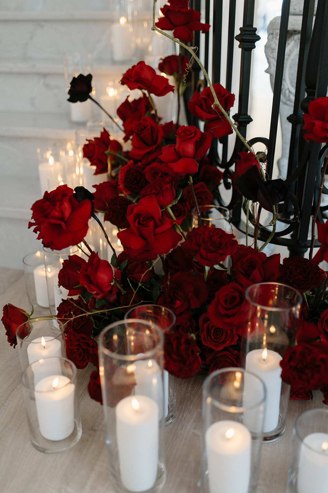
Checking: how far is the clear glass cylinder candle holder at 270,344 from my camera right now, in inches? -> It's about 38.2 inches away.
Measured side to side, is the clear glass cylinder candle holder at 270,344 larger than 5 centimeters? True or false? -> True.
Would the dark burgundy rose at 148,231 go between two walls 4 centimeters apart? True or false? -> False.
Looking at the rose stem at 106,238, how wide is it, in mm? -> It's about 4 millimeters across.
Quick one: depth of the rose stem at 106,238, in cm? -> That's 106.3 centimeters.
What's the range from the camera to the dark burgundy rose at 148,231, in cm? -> Looks like 93.9 centimeters.
